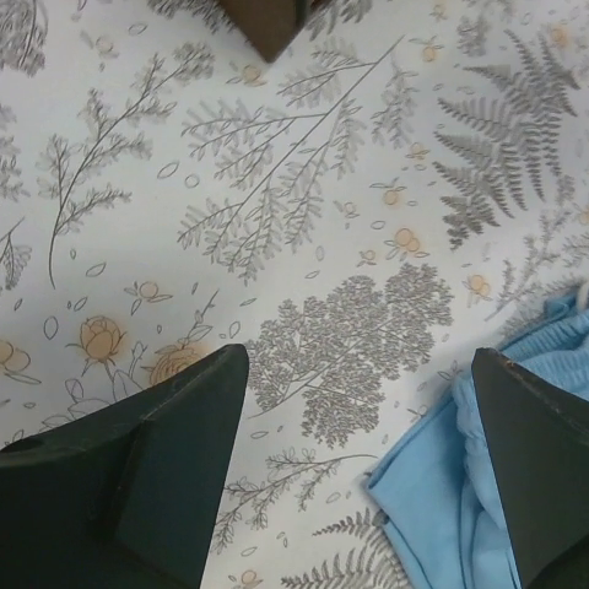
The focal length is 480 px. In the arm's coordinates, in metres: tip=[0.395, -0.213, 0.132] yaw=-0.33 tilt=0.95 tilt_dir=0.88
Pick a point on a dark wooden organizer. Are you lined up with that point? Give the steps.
Dark wooden organizer: at (270, 23)
Where the gripper would land if lowered straight down: (266, 330)
Gap right in the picture ≈ -0.008 m
Gap up in the picture ≈ 0.138 m
Picture right, in the arm's axes = (cos(yaw), sin(yaw)) = (cos(-0.33), sin(-0.33)) = (0.946, -0.324)
Picture up, in the arm's axes = (-sin(yaw), cos(yaw)) = (0.324, 0.946)
Move = gap right * picture right + gap up * picture up = -0.008 * (0.946, -0.324) + 0.138 * (0.324, 0.946) = (0.037, 0.133) m
Target = tip + move = (0.395, -0.213) + (0.037, 0.133) = (0.432, -0.080) m
Distance to move = sqrt(0.037^2 + 0.133^2) = 0.138 m
Lined up (within 0.02 m)? 0.138 >= 0.02, so no
